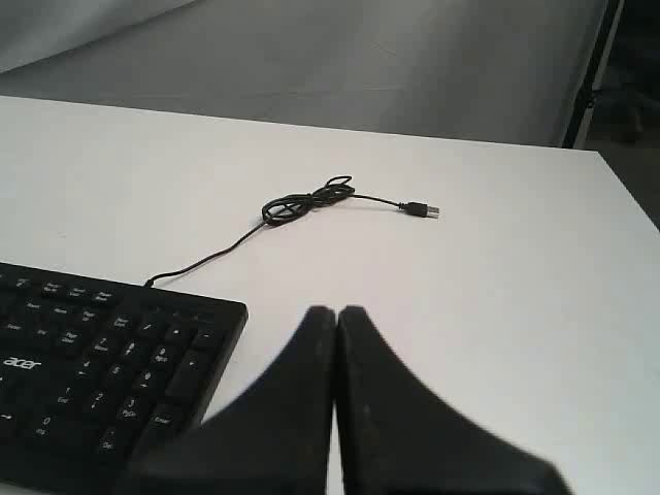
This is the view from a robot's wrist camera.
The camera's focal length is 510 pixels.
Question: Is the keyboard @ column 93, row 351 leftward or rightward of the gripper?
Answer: left

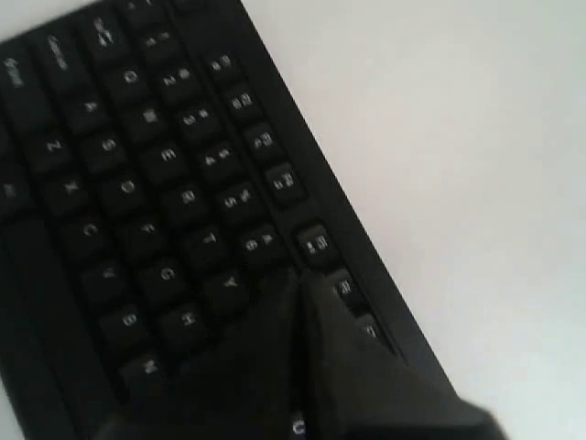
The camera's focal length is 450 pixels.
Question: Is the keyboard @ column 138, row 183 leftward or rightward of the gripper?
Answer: left

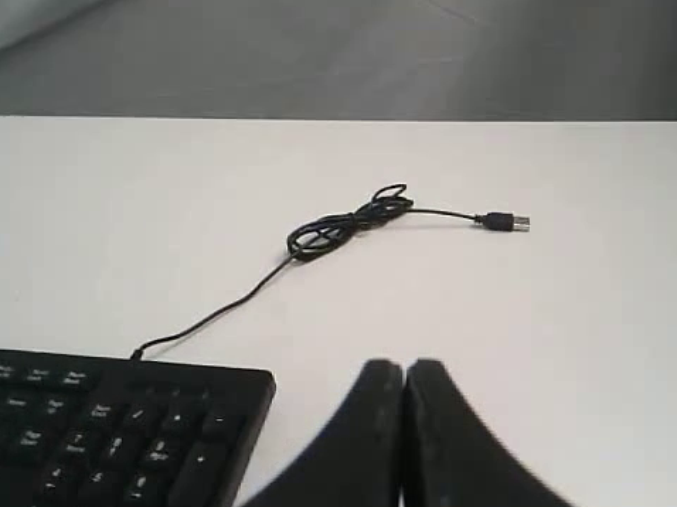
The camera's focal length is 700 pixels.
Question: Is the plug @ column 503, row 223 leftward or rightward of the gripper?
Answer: right

